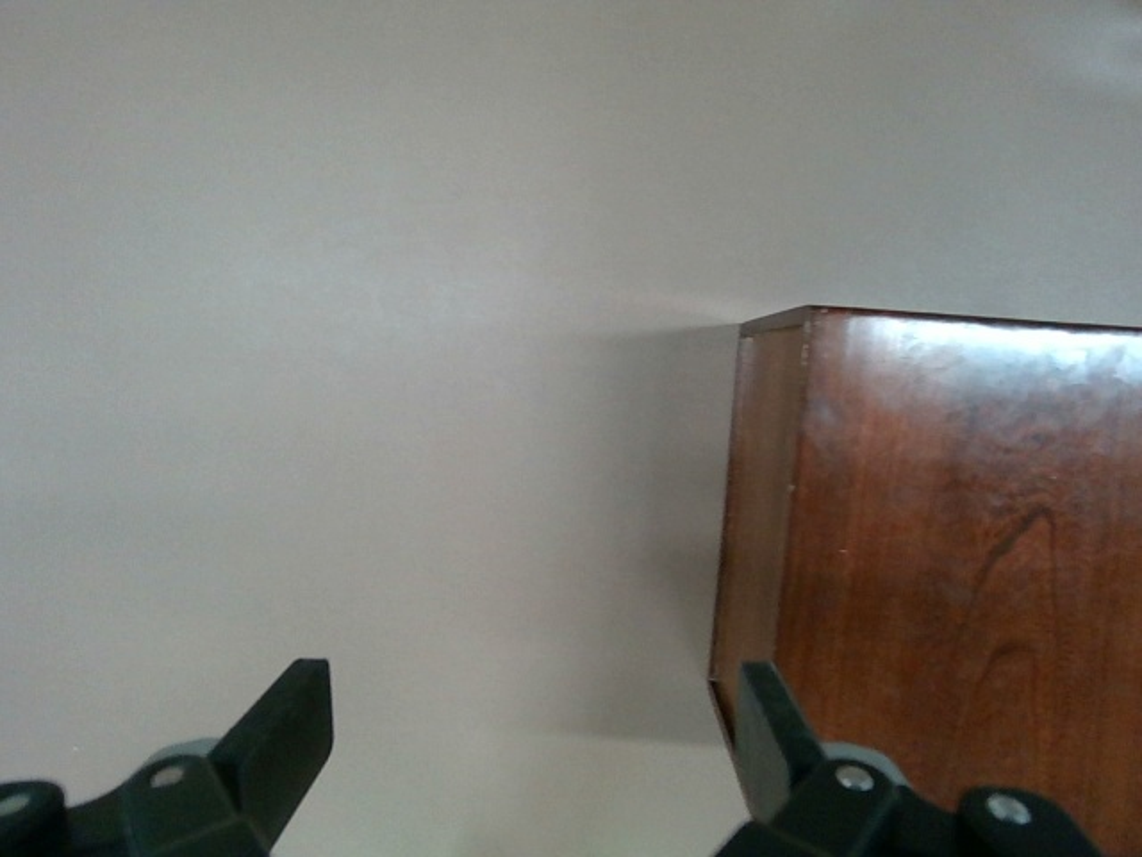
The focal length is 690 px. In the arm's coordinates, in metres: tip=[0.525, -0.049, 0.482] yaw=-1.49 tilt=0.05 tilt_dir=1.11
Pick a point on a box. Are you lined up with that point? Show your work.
Box: pixel (964, 570)
Spot straight below the gripper: (587, 468)
Offset right in the image ≈ 0.243 m
Offset up in the image ≈ -0.044 m
Image right, in the arm's axes = (cos(yaw), sin(yaw)) = (cos(-1.49), sin(-1.49)) = (0.081, -0.997)
Image up, in the arm's axes = (-sin(yaw), cos(yaw)) = (0.997, 0.081)
Move = offset right × image right + offset up × image up = 0.243 × (0.081, -0.997) + (-0.044) × (0.997, 0.081) = (-0.024, -0.246) m
New position = tip + move = (0.525, -0.049) + (-0.024, -0.246) = (0.501, -0.295) m
Length of the move = √((-0.024)² + (-0.246)²) = 0.247 m
Lined up (within 0.02 m)? 0.247 ≥ 0.02, so no
